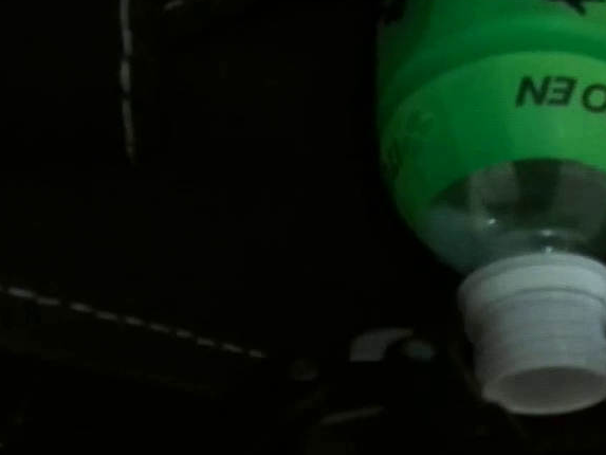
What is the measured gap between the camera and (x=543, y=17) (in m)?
0.161

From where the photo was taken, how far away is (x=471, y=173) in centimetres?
16.0

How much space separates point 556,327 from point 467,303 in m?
0.020

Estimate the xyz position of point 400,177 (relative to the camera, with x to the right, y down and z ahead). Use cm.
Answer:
(2.2, -1.1, 17.5)

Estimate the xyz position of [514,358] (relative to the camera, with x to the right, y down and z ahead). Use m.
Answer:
(0.041, 0.025, 0.146)

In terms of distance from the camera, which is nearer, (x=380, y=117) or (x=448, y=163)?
(x=448, y=163)

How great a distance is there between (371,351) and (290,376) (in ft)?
0.055

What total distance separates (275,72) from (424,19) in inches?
1.64

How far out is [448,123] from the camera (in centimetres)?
16.4

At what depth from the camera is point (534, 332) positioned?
14.6 centimetres

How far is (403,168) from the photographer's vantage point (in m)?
0.173

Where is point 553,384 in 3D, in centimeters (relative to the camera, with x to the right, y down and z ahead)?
(4.9, 3.1, 14.6)

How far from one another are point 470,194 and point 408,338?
45mm

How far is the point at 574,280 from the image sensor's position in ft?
0.490

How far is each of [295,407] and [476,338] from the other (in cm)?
5.7

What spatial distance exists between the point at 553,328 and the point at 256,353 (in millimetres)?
60

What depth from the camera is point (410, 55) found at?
176 mm

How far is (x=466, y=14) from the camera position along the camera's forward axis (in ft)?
0.556

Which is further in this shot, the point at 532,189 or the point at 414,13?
the point at 414,13

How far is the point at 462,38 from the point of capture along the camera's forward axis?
0.167 meters

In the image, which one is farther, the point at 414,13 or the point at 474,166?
the point at 414,13
